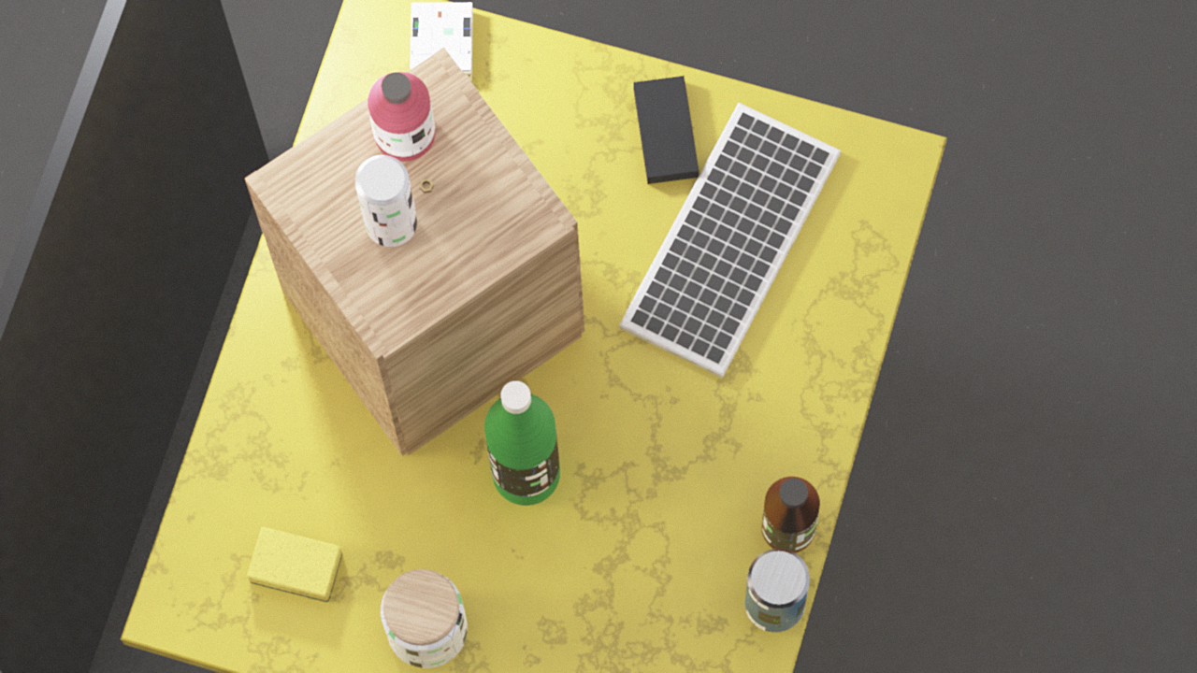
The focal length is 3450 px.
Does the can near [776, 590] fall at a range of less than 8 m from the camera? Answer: yep
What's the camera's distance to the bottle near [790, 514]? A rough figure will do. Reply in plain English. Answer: It's 3.7 m away.
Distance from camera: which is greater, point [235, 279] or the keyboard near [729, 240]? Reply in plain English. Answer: Point [235, 279], I'd say.
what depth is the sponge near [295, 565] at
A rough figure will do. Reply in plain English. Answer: The sponge near [295, 565] sits about 3.8 m away.
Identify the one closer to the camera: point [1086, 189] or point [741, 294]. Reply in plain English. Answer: The closer one is point [741, 294].
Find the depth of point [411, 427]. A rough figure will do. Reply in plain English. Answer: 3.8 m from the camera.
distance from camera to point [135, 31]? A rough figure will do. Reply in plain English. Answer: Approximately 3.9 m.
